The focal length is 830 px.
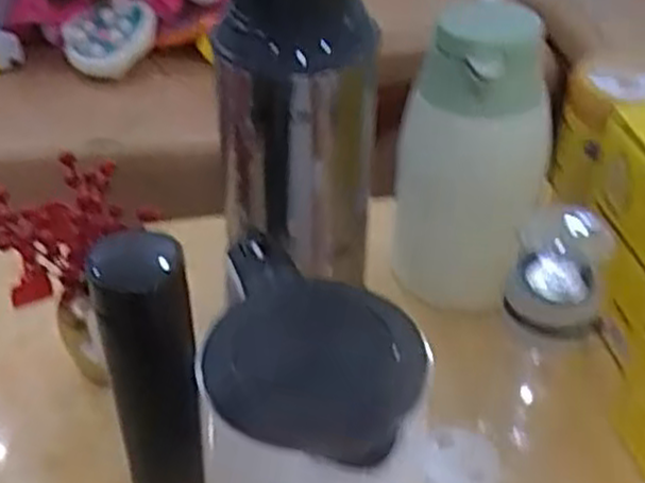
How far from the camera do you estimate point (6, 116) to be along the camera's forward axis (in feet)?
4.638

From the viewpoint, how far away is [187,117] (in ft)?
3.874

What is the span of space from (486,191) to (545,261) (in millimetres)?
334

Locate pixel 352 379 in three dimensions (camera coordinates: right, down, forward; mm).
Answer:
(16, 76, 460)

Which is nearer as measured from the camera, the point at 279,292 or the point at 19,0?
the point at 279,292

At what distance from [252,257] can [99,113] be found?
85.5 centimetres

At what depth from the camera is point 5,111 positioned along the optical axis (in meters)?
1.408

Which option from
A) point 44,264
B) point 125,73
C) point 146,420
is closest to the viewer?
point 146,420

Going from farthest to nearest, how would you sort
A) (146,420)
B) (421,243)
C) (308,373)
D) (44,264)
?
(421,243), (44,264), (146,420), (308,373)

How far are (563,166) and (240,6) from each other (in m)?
0.424

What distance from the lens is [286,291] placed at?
0.512 metres

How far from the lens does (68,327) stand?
71.0 centimetres

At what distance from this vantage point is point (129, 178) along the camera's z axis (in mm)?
1153

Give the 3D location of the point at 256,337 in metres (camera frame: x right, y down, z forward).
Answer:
(-0.038, 0.055, 0.477)

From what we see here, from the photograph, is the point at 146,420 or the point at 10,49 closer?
the point at 146,420

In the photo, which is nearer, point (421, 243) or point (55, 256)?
point (55, 256)

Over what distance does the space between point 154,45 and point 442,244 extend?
0.684 meters

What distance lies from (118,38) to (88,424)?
793 millimetres

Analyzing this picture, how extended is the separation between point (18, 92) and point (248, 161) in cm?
86.0

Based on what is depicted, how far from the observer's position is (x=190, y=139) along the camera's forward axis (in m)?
1.113

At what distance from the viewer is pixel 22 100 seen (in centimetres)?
139.5

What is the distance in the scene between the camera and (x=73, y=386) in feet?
2.598

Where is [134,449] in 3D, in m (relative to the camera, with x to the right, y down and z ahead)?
(-0.138, 0.153, 0.611)
